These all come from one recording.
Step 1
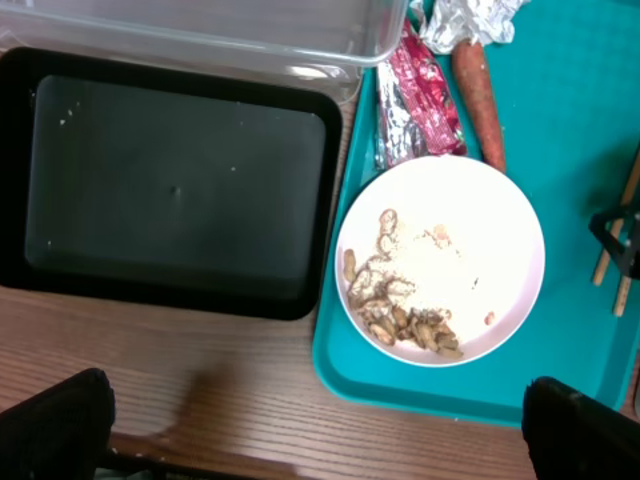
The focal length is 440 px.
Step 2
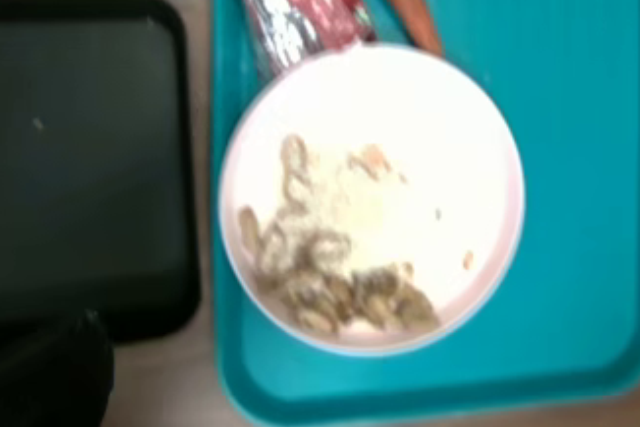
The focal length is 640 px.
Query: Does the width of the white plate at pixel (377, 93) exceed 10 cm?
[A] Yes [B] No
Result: [A] Yes
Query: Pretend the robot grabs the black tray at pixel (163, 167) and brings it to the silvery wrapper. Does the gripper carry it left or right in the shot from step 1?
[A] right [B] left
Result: [A] right
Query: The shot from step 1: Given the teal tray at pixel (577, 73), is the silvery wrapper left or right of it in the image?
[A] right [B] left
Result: [B] left
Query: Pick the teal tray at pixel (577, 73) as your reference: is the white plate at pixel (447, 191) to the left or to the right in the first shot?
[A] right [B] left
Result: [B] left
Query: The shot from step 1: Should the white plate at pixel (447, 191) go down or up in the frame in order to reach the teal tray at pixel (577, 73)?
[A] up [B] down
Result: [A] up
